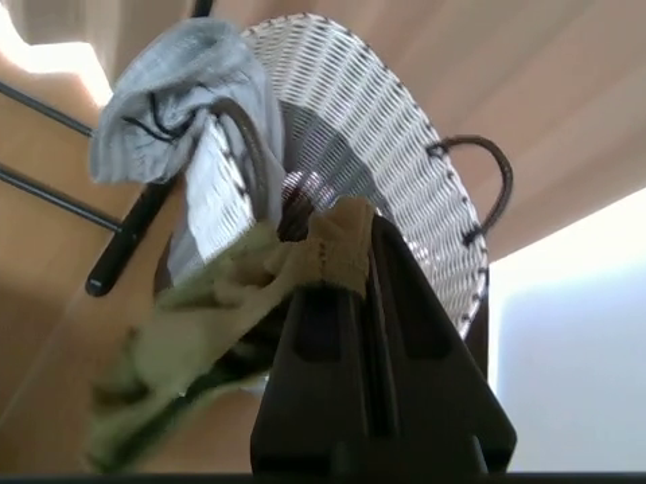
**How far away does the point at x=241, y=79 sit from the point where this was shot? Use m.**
Roughly 0.381 meters from the viewpoint.

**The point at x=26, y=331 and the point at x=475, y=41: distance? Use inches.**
32.2 inches or so.

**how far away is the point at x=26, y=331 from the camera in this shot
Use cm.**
Maybe 63.0 centimeters.

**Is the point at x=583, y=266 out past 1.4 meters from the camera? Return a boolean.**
false

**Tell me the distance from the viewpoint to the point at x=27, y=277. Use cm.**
It's about 65.6 centimeters away.

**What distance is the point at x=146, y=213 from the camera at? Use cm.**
Roughly 76.0 centimeters.

